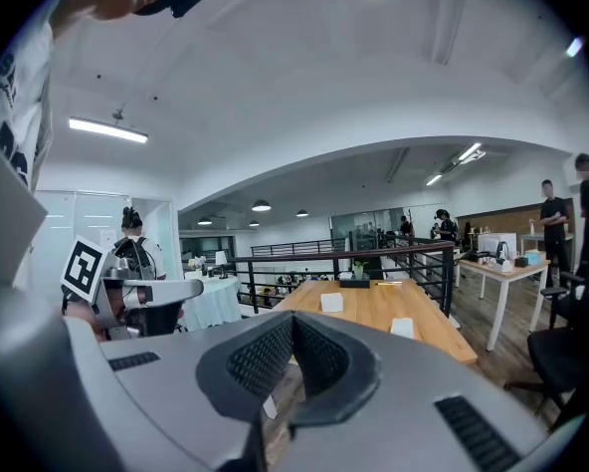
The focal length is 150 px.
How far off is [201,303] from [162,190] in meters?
2.992

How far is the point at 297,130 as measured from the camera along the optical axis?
1.806 meters

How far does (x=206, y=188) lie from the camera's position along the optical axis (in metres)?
2.608

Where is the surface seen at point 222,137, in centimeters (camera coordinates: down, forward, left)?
(-187.2, 244.3, 137.3)

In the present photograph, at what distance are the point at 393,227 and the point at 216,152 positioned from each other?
251.11 inches

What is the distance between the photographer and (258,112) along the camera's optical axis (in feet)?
6.797

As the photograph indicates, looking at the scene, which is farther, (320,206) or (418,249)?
(320,206)

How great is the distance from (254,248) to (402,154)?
746.8 centimetres

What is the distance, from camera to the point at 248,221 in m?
7.155

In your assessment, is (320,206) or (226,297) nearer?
(226,297)

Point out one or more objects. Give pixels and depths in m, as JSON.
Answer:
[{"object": "packet", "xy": [403, 328], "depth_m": 0.489}, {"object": "container", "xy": [331, 301], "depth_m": 0.873}]

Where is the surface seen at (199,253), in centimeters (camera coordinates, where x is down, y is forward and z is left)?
(74.2, 594.4, 414.2)

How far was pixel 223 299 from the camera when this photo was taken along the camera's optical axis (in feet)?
4.957

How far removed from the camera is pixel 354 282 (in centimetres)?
115.8

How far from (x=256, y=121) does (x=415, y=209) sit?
19.872 feet

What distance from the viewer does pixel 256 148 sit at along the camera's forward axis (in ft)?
6.880

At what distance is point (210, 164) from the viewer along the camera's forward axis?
2594mm

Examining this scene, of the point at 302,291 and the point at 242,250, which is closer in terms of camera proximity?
the point at 302,291
